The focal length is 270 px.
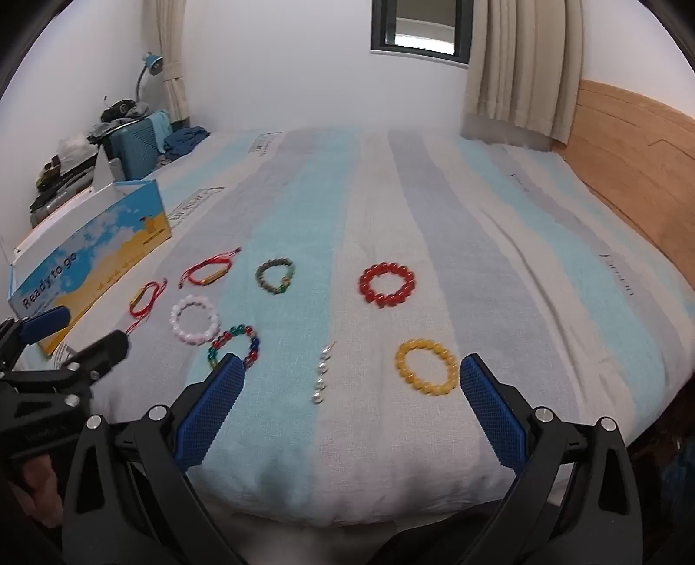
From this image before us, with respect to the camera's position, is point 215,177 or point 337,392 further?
point 215,177

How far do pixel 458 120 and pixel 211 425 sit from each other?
1475 millimetres

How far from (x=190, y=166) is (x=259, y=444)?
3.450 feet

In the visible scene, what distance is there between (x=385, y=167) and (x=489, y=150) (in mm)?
652

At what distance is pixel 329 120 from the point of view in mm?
1129

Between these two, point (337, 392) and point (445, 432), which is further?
point (337, 392)

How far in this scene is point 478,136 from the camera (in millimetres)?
1137

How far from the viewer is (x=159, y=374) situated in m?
0.222

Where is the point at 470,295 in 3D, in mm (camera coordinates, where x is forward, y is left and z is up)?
(334, -154, -17)

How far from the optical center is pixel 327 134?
1.035 meters

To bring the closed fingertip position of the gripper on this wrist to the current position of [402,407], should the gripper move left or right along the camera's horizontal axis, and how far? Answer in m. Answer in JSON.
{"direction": "right", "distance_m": 0.042}

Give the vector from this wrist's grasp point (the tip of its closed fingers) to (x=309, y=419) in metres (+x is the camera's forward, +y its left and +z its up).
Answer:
(0.082, 0.040, -0.083)

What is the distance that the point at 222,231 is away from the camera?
44.1cm

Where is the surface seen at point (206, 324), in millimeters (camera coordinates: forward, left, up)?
(282, 177, -49)

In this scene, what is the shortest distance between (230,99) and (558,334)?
60.63 inches

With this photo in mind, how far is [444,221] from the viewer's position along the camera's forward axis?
0.500m

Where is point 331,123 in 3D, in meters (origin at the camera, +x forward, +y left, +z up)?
(1.139, 0.113, 0.777)

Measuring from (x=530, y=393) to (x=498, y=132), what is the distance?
139.7cm

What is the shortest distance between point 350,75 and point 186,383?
4.362 feet

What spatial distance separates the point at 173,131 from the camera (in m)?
0.997

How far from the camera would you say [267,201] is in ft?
1.807

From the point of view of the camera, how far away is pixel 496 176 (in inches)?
32.48

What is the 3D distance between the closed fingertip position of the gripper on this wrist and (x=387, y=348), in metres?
0.150

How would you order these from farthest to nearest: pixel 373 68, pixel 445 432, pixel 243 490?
pixel 373 68, pixel 445 432, pixel 243 490

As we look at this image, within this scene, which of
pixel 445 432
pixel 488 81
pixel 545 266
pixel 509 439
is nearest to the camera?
pixel 509 439

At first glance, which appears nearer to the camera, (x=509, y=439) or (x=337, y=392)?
(x=509, y=439)

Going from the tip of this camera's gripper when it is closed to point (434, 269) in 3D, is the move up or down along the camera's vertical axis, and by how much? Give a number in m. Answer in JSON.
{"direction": "up", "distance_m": 0.056}
